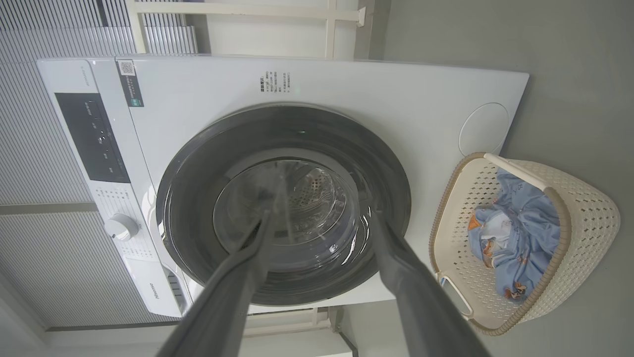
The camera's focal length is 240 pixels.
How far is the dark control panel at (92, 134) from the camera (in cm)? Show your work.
Real span ≈ 14.7 cm
Edge pixels: (77, 93), (111, 181)
Span in the image = √((111 - 77)² + (181 - 93)²) = 94 px
Distance = focal length × real span / span in the image = 240 × 14.7 / 94 = 37.5 cm
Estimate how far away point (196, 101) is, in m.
0.37
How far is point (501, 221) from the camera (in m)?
0.41
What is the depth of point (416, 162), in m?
0.47
